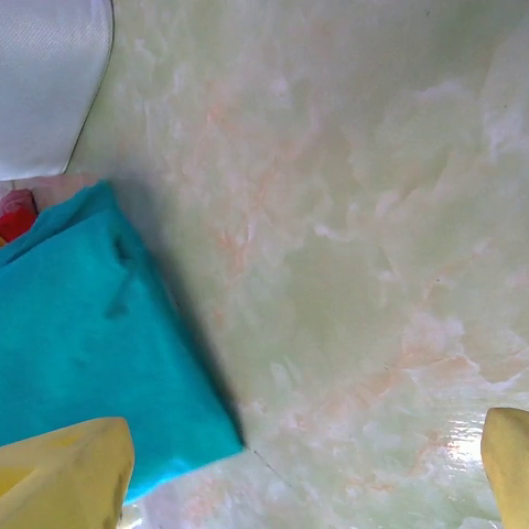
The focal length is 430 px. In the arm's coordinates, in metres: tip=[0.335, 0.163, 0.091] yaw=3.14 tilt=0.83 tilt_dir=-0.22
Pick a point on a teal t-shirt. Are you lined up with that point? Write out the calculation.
Teal t-shirt: at (42, 331)
Going straight down, the gripper lands at: (472, 327)
Error right in the picture ≈ -0.227 m
Error up in the picture ≈ -0.044 m
Picture right, in the arm's axes = (cos(yaw), sin(yaw)) = (cos(3.14), sin(3.14)) = (-1.000, 0.002)
Picture up, in the arm's axes = (-sin(yaw), cos(yaw)) = (-0.002, -1.000)
Move = error right · picture right + error up · picture up = -0.227 · (-1.000, 0.002) + (-0.044) · (-0.002, -1.000) = (0.227, 0.044) m
New position = tip + move = (0.335, 0.163) + (0.227, 0.044) = (0.562, 0.207) m
Distance to move = √(0.227² + 0.044²) = 0.231 m
Lined up (within 0.02 m)? 0.231 ≥ 0.02, so no
